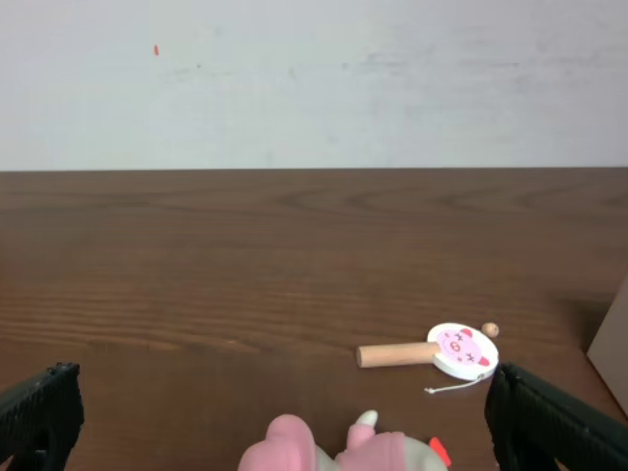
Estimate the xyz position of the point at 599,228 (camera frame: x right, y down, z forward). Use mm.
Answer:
(305, -8, 479)

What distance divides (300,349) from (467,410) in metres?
0.120

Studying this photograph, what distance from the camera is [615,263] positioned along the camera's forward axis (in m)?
0.426

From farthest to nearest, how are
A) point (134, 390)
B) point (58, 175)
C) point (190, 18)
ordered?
point (58, 175), point (190, 18), point (134, 390)

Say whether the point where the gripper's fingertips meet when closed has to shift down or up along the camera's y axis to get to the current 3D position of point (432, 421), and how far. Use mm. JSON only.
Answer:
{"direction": "down", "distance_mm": 85}

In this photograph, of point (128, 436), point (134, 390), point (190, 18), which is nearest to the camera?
point (128, 436)

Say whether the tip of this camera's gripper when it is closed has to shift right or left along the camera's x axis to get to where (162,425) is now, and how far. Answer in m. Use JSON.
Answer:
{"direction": "left", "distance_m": 0.088}

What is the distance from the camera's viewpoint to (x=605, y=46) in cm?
53.5

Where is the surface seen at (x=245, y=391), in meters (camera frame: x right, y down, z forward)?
(-0.048, 0.108, 0.290)

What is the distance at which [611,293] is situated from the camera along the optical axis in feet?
1.272

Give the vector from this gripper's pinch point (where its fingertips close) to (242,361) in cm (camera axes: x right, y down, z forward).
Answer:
(-4.4, 6.0, 21.8)

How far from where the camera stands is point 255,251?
43.5 cm

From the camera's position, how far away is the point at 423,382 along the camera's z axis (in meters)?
0.301

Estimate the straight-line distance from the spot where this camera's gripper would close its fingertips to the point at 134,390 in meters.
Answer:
0.238

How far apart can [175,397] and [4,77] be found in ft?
1.726

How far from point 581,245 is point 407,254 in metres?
0.178

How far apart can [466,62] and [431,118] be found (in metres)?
0.077

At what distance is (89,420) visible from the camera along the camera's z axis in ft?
0.872

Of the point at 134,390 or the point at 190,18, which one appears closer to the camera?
the point at 134,390

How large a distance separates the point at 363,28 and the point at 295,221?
0.250 meters

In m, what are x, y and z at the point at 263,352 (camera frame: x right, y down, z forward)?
(-0.039, 0.089, 0.320)

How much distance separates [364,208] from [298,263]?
5.27 inches

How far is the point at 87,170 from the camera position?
1.997 feet

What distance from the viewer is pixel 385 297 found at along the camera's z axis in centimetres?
37.7

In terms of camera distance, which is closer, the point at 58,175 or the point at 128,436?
the point at 128,436

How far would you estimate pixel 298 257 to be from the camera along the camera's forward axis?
0.427 metres

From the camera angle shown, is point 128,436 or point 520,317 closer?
point 128,436
